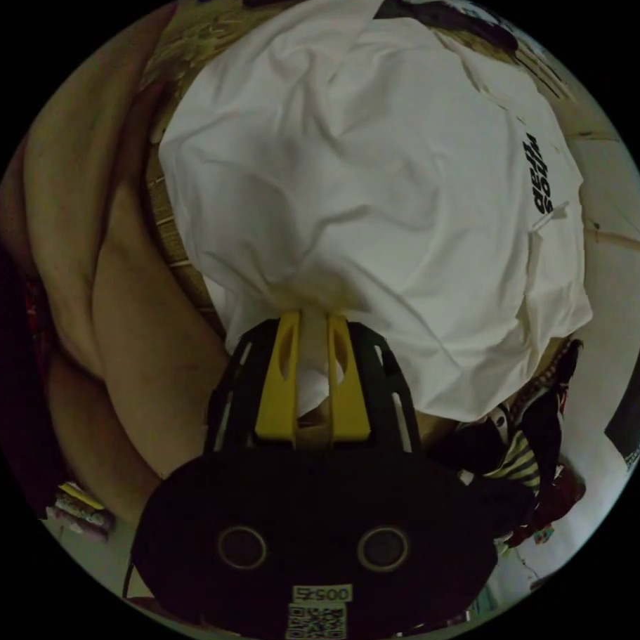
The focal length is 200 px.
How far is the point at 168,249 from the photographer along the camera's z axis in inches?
8.10

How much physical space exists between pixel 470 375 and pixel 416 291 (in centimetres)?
18.4

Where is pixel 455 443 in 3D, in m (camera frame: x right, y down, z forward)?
(0.281, 0.254, 0.303)

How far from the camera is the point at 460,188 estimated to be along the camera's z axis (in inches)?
6.93

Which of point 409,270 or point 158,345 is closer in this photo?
point 158,345

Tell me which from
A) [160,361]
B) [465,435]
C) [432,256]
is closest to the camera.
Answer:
[160,361]

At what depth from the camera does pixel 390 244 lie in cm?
19.8

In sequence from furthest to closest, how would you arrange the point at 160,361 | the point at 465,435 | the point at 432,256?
the point at 465,435 → the point at 432,256 → the point at 160,361

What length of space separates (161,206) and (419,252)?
1.089 ft

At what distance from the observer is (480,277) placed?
0.215 meters

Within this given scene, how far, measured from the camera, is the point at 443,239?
19.8 centimetres

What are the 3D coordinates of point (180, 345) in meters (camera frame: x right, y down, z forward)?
(-0.144, 0.026, 0.173)

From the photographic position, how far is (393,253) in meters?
0.201

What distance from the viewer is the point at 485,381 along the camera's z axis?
0.242 m

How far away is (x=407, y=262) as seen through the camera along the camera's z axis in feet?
0.674

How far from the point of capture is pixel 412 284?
0.702 ft

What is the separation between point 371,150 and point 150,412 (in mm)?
309

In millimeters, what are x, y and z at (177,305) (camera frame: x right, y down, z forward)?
(-166, -17, 196)

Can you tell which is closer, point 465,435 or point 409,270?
point 409,270

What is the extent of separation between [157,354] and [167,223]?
17.3 centimetres

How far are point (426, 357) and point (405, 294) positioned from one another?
9.5 centimetres

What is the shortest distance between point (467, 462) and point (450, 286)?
0.337m
